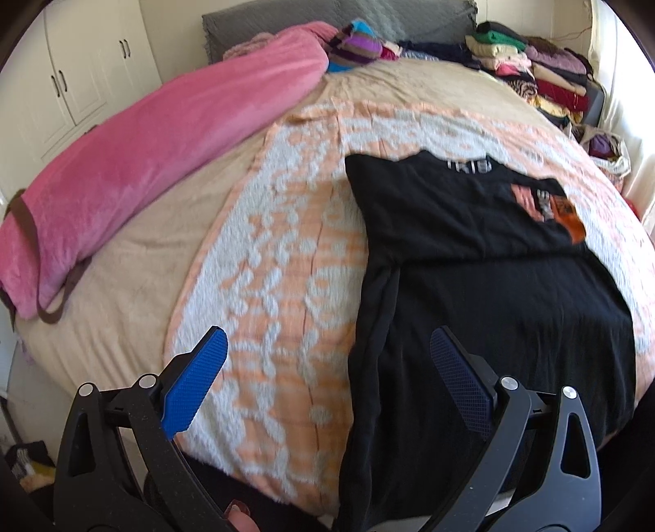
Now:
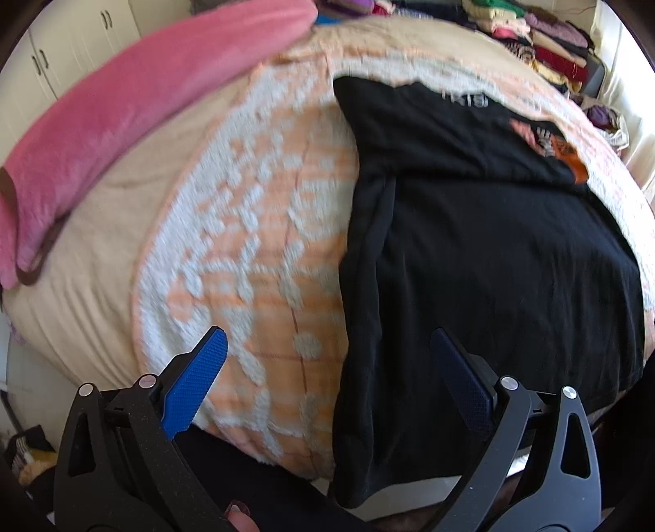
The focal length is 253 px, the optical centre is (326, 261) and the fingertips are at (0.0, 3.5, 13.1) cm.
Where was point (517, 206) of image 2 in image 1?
[511, 285]
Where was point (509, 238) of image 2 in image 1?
[498, 321]
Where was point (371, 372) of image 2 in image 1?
[371, 439]
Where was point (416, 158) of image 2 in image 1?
[419, 249]
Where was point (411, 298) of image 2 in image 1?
[406, 383]
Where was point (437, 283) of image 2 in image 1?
[428, 369]
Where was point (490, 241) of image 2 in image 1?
[479, 326]
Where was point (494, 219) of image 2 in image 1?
[486, 303]
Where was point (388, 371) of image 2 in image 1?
[385, 437]
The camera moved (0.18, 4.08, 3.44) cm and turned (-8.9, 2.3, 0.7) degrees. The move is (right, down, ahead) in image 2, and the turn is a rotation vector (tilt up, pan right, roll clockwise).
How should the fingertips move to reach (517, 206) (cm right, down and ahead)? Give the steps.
Same point in image 1: (511, 285)
Lens distortion: too large to triangulate
Depth by eye ≈ 18.2 cm
Right of the camera ≈ 17.9 cm
Down from the camera ≈ -5.1 cm
From the fingertips = (right, down, depth) − fingertips = (17.9, -5.1, 18.2) − (0.0, 3.5, 13.1) = (17.9, -8.6, 5.1) cm
Between the fingers? no
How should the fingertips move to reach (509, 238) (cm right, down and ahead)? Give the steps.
Same point in image 1: (498, 321)
Lens distortion: too large to triangulate
Depth by eye ≈ 16.2 cm
Right of the camera ≈ 14.5 cm
Down from the camera ≈ -1.8 cm
From the fingertips = (right, down, depth) − fingertips = (14.5, -1.8, 16.2) − (0.0, 3.5, 13.1) = (14.5, -5.3, 3.1) cm
Between the fingers? no
